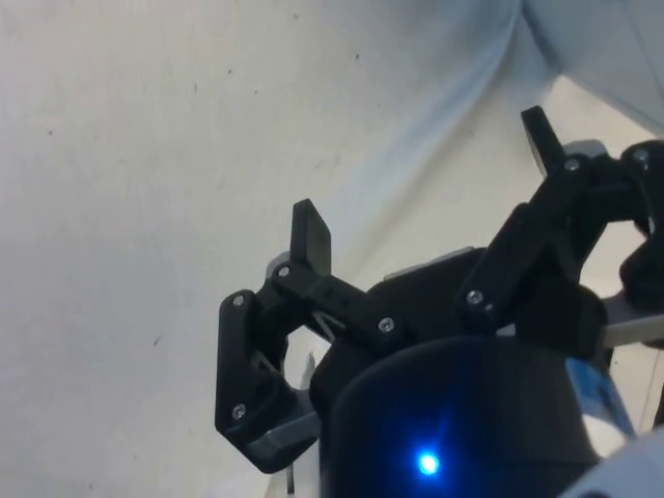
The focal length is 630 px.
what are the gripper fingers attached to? the black gripper body
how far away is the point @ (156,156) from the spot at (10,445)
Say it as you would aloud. Fourteen inches.
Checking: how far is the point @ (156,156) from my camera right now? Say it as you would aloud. Twenty inches.
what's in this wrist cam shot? A black two-fingered robot gripper with its fingers open and a blue light on its body, over a pale, mostly bare surface with small dark specks.
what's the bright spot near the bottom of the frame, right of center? It's a glowing blue indicator light.
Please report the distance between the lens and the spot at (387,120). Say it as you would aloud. Twenty-one inches.
